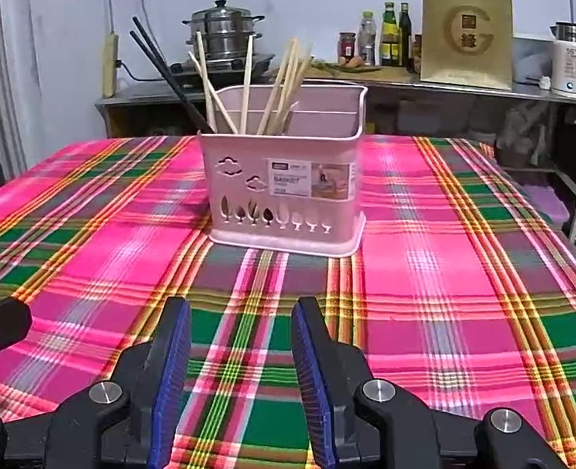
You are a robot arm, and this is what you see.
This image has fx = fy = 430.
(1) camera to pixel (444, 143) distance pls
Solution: Its depth is about 69.0 centimeters.
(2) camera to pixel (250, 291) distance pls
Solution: The camera is 34.2 centimeters from pixel (250, 291).
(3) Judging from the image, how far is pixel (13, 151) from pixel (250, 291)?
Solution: Estimated: 127.6 centimeters.
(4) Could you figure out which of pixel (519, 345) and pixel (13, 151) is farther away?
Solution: Pixel (13, 151), by depth.
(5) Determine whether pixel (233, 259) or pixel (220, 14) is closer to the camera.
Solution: The closer one is pixel (233, 259).
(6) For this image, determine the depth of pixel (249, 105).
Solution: It's 43.5 centimeters away.
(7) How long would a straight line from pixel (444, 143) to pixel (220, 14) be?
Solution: Estimated: 102.0 centimeters.
